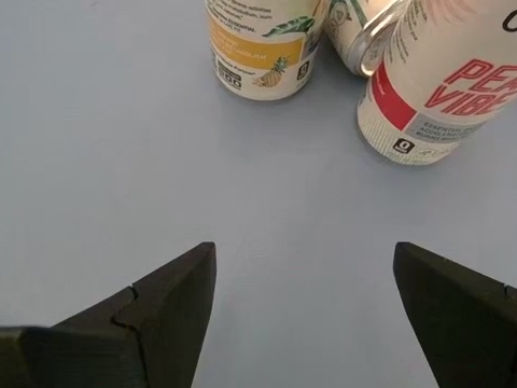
Operator: Does the silver can at x=362, y=19 lie on the left-hand or right-hand side of the gripper? Answer in a sentence.
Robot: The silver can at x=362, y=19 is positioned to the gripper's right.
Operator: Tell me whether the jaws would still fall short of the silver can at x=362, y=19 once pushed 6.5 inches along their axis.
Robot: No.
Operator: Which way, up or down in the wrist camera picture, should the jaws move so they point straight at the silver can at x=362, y=19? Answer in a sentence.
Robot: The gripper, to aim squarely at the silver can at x=362, y=19, must move in the image up.
